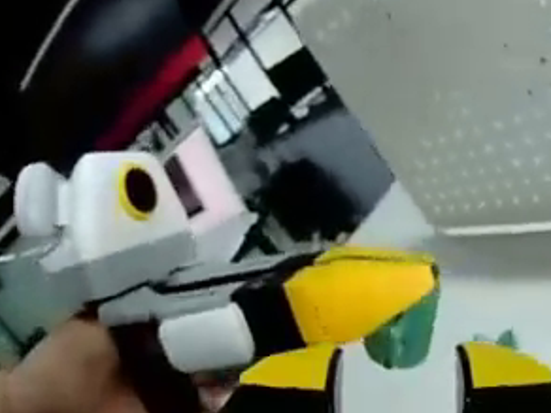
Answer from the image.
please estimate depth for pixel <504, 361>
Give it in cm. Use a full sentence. Pixel <504, 361> has a depth from the camera of 8.5 cm.
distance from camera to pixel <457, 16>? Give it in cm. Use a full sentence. From the lens, pixel <457, 16> is about 30.9 cm away.
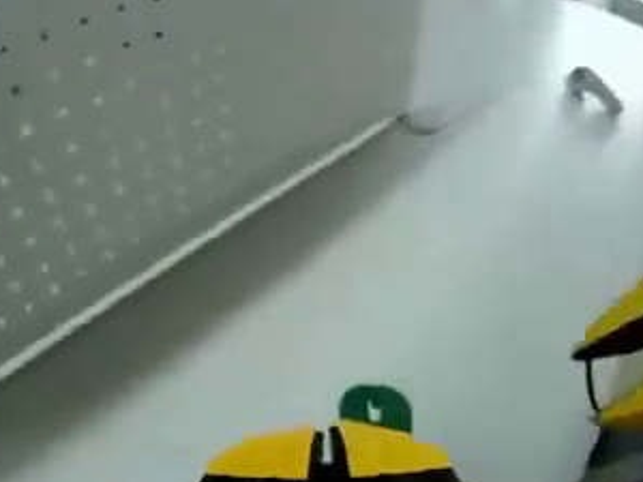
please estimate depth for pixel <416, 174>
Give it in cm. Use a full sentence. Pixel <416, 174> has a depth from the camera of 51.7 cm.
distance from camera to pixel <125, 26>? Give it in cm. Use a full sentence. From the lens, pixel <125, 26> is about 24.6 cm away.
